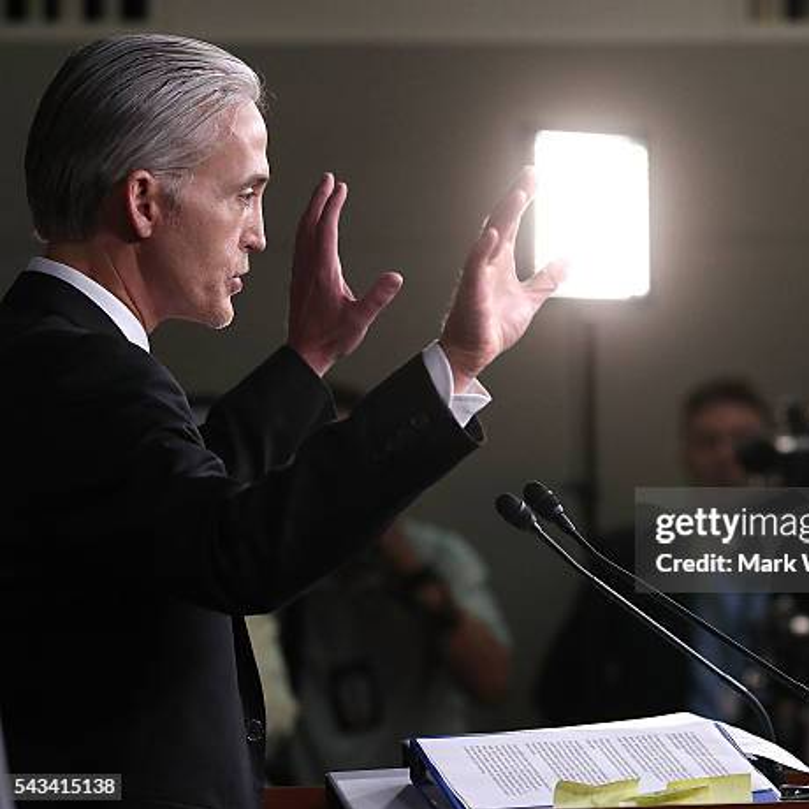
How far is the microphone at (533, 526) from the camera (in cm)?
611.9
